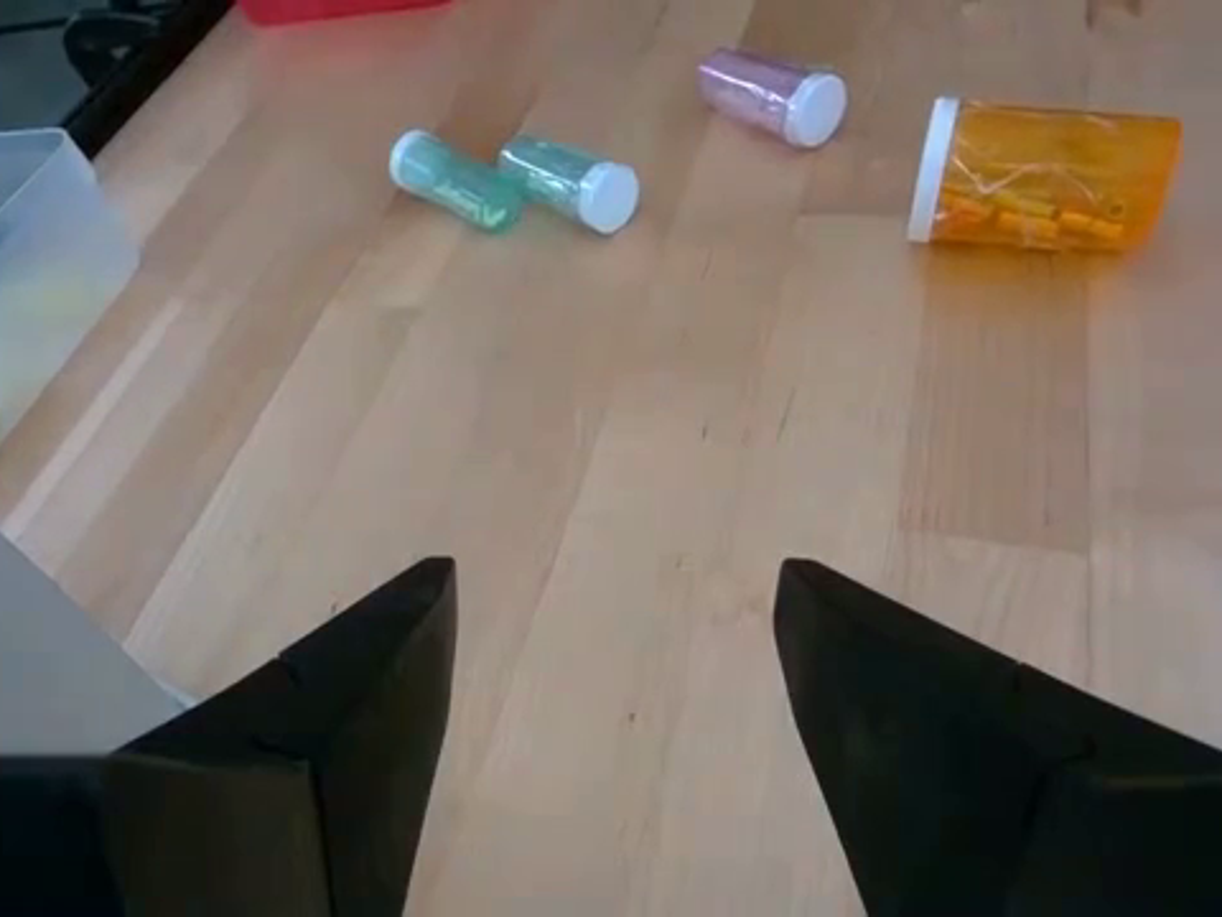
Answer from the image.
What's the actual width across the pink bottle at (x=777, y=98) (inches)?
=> about 1.1 in
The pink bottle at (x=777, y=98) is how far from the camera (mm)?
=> about 334 mm
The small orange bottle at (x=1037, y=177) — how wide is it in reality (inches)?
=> about 1.7 in
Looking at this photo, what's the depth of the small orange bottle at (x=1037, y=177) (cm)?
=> about 25.6 cm
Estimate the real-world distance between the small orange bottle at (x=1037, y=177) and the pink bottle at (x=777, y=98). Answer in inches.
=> about 4.5 in
